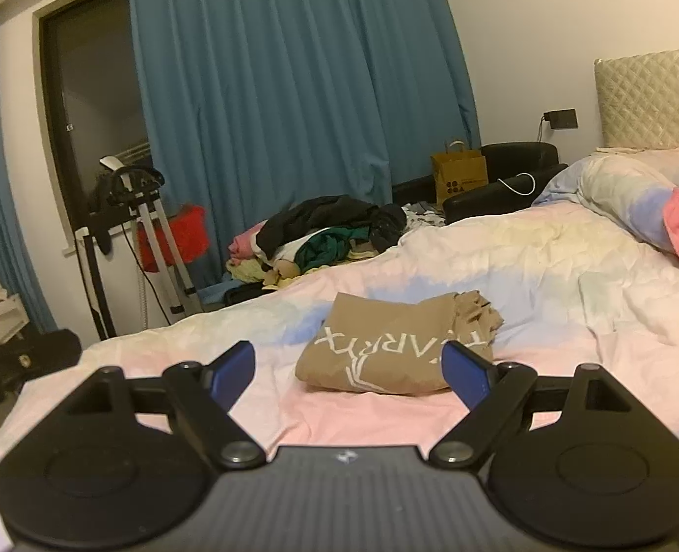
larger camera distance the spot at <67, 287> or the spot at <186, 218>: spot at <67, 287>
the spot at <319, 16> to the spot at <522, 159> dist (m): 1.26
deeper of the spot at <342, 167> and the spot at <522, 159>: spot at <342, 167>
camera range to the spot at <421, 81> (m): 1.78
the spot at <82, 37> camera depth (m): 1.36
